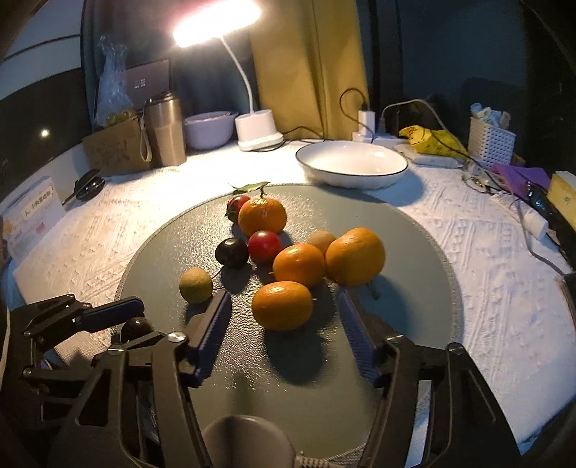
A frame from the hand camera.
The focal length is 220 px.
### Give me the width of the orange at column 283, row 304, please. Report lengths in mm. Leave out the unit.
36

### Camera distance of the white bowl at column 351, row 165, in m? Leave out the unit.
0.347

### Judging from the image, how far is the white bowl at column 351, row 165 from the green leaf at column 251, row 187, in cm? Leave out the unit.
17.0

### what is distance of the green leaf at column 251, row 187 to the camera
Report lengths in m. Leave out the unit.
0.307

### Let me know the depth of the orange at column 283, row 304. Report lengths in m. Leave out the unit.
0.122

